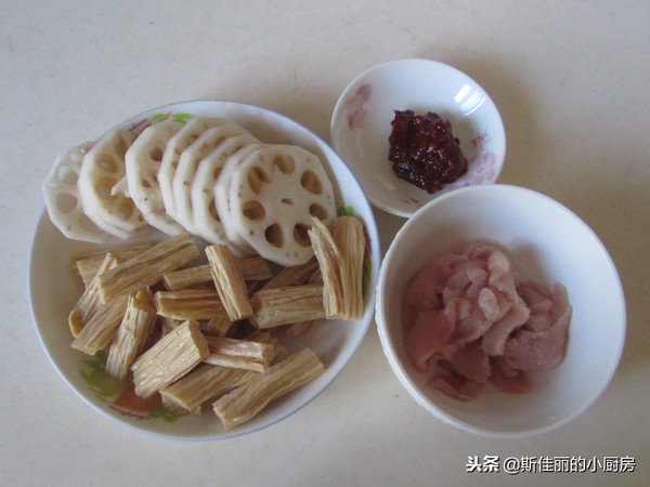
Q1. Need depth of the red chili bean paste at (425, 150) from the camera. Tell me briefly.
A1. It's roughly 439 mm from the lens.

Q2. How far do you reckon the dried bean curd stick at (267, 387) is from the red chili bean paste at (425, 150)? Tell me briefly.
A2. About 164 mm, straight-line.

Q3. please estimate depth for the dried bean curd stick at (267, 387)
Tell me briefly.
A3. The camera is 391 mm from the dried bean curd stick at (267, 387).

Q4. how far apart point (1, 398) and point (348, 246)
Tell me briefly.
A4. approx 218 mm

